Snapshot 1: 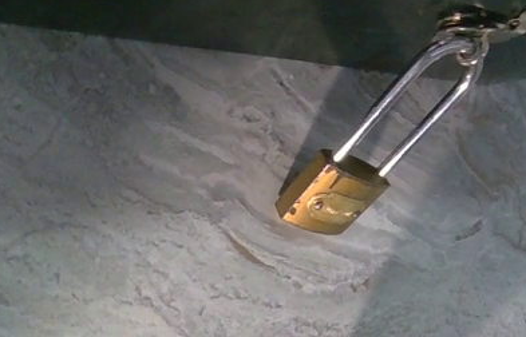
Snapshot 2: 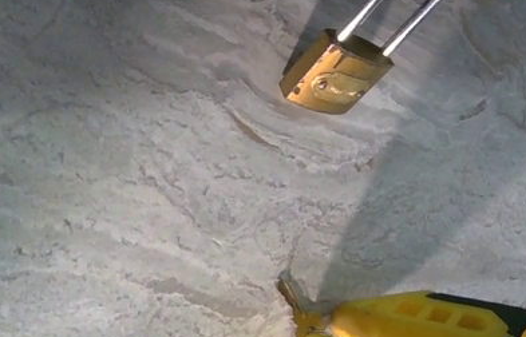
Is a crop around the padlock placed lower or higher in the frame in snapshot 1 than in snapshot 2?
lower

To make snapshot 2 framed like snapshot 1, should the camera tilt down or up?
up

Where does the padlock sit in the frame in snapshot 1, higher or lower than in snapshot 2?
lower

